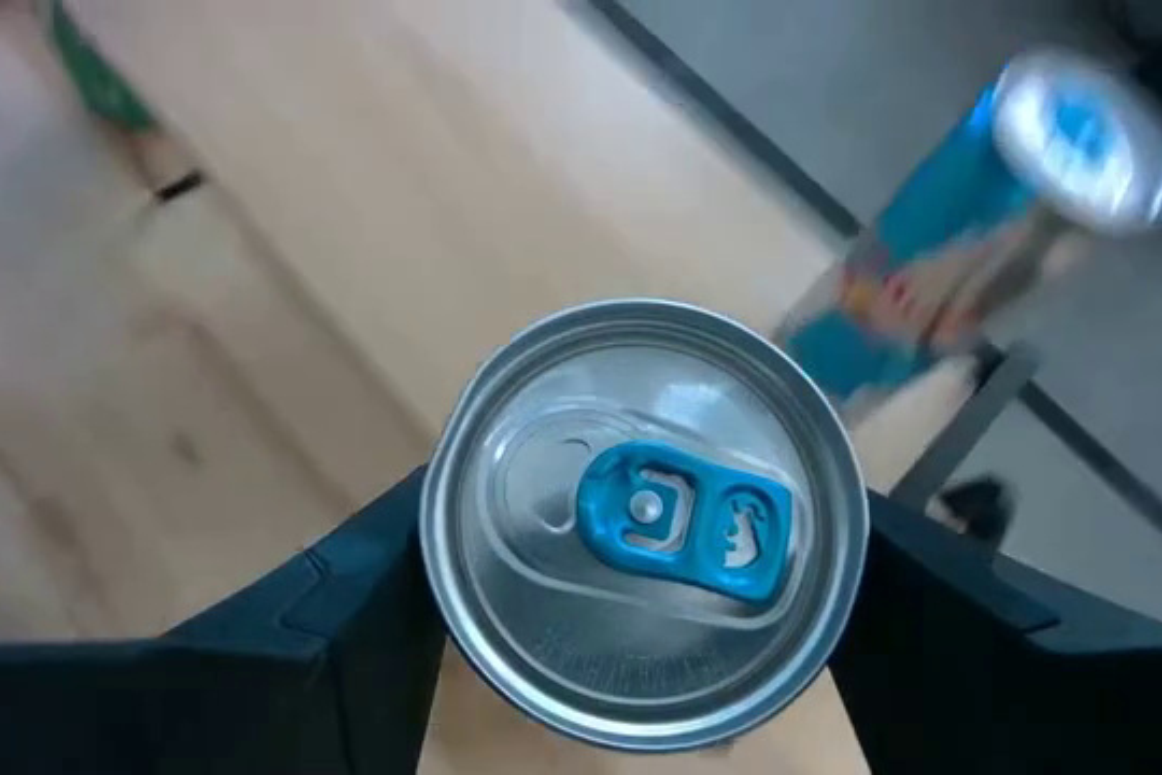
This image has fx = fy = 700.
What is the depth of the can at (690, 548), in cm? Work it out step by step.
Physical size ~ 5.0 cm
Opposite edges: (446, 426), (842, 624)
Size in pixels = sqrt((842 - 446)**2 + (624 - 426)**2) = 443 px
Distance = focal length * physical size / size in pixels = 700 * 5.0 / 443 = 7.9 cm
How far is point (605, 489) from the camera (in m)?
0.081
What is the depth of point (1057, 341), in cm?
167.0
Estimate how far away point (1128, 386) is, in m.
1.655
